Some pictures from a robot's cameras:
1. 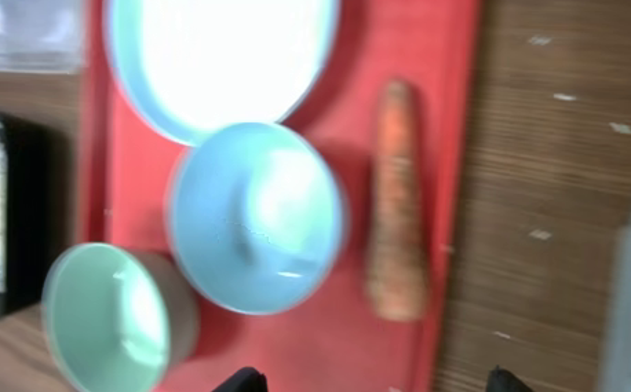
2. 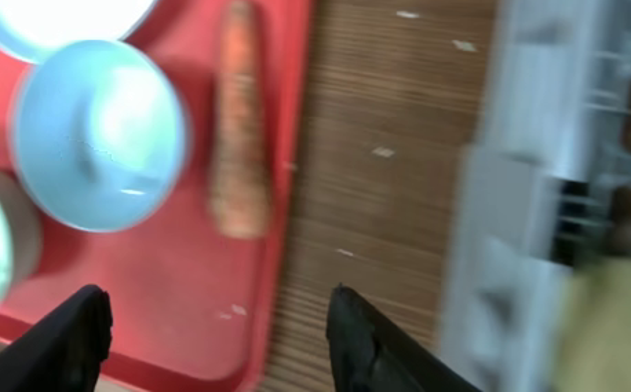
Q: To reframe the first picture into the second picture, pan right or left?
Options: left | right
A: right
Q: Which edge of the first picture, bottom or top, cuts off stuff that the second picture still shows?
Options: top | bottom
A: bottom
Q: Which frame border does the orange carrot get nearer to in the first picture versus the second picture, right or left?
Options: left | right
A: right
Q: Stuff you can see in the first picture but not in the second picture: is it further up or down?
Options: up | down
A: up
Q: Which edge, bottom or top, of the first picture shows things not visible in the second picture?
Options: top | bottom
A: top
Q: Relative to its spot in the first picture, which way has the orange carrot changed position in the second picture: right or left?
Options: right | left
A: left
